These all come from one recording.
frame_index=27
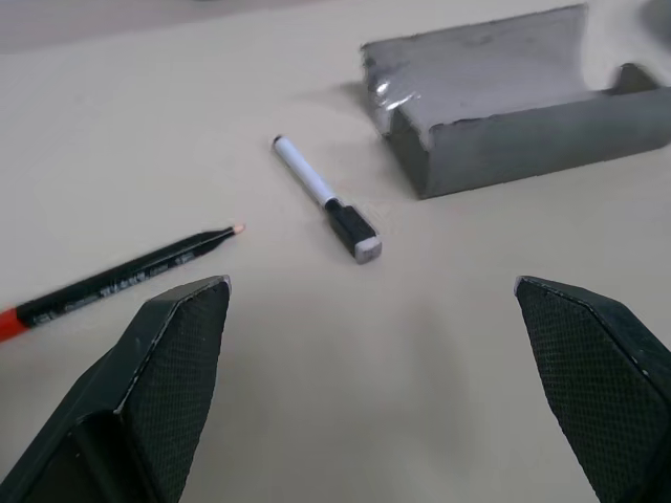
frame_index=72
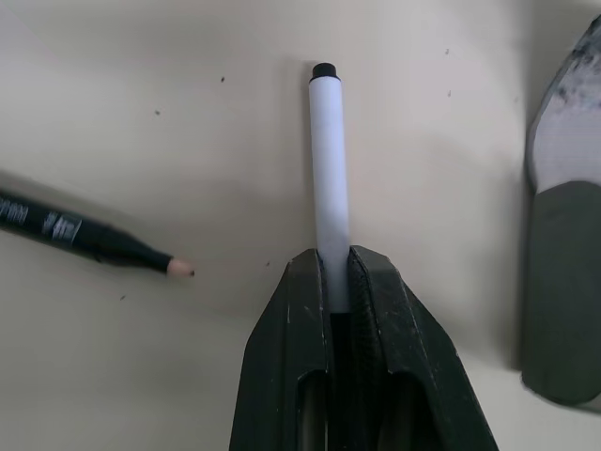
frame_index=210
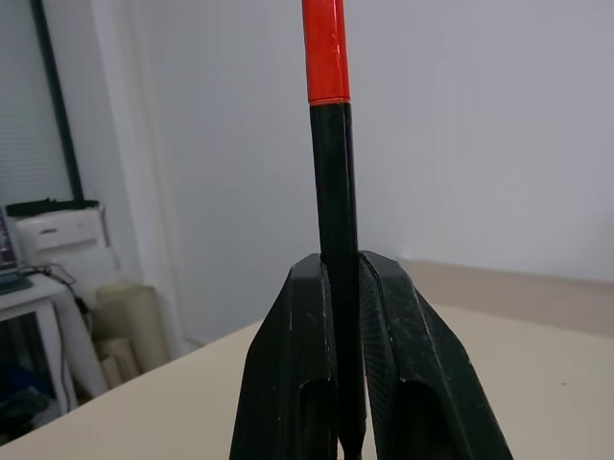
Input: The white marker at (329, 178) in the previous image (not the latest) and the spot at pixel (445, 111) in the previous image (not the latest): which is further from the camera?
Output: the spot at pixel (445, 111) in the previous image (not the latest)
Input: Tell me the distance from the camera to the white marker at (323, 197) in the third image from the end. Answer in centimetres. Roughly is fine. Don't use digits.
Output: twenty-two centimetres
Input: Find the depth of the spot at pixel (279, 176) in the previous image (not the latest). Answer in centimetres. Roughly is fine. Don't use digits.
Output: eleven centimetres
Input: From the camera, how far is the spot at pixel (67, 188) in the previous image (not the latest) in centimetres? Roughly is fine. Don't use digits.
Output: ten centimetres
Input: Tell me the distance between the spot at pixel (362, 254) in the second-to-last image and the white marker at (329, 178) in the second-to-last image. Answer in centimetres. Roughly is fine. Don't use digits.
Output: two centimetres
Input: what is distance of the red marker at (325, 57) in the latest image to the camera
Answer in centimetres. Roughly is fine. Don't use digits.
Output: nine centimetres
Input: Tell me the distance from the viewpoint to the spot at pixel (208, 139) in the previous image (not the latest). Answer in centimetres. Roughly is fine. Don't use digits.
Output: eleven centimetres
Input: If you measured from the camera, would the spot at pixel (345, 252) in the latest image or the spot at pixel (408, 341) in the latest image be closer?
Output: the spot at pixel (408, 341) in the latest image
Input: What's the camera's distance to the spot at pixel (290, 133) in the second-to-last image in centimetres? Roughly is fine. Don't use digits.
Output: eleven centimetres
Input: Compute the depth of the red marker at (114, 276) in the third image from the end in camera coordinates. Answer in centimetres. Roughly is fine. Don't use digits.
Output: nineteen centimetres
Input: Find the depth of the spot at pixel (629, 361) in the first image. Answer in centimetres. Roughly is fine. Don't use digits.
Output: six centimetres
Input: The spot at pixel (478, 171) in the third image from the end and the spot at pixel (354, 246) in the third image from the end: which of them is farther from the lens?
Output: the spot at pixel (478, 171) in the third image from the end
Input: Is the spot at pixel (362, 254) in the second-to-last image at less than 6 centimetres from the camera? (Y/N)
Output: N
